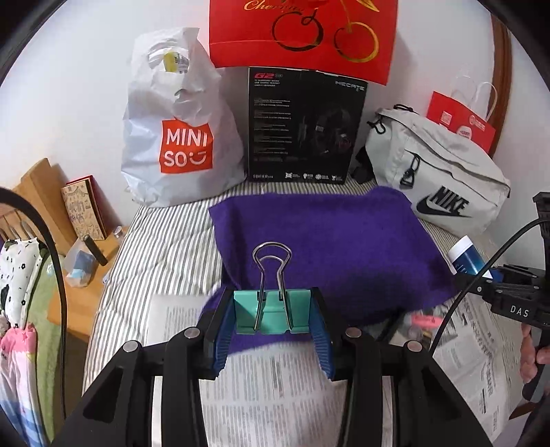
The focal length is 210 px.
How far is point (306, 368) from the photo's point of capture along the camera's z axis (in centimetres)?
19.7

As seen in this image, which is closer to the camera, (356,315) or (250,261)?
(356,315)

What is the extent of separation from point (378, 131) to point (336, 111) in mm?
129

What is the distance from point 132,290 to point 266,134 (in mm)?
341

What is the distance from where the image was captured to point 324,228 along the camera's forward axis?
1.105 feet

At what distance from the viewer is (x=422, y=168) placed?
0.312 meters

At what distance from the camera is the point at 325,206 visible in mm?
349

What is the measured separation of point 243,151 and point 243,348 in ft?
1.110

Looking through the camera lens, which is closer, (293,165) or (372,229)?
(372,229)

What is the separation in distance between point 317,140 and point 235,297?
35.1 cm

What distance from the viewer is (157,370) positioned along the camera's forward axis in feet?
0.198

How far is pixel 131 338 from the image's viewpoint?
201 millimetres

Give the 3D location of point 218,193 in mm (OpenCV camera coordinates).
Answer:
(-101, -86, 387)

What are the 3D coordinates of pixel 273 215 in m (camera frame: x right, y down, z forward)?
(0.003, -0.037, 0.341)

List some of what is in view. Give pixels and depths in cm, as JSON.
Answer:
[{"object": "purple towel", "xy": [323, 241], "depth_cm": 31.8}, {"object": "Miniso bag", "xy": [179, 138], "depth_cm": 26.4}, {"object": "newspaper", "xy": [268, 385], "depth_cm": 18.3}, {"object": "teal binder clip", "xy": [266, 309], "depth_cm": 10.6}]

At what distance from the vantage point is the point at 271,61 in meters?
0.249

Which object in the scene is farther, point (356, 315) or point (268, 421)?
point (356, 315)

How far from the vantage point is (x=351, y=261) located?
0.959ft
